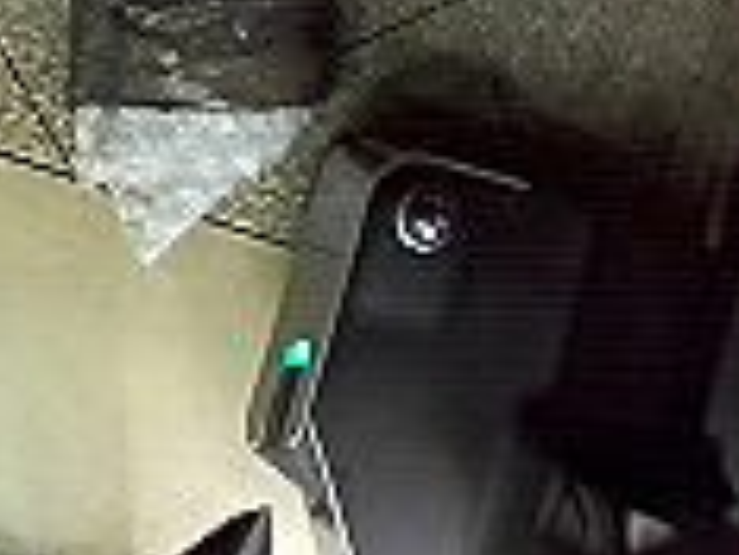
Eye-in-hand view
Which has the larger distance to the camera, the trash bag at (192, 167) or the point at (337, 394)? trash bag at (192, 167)
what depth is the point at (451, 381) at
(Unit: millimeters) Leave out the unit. 529
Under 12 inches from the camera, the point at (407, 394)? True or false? false
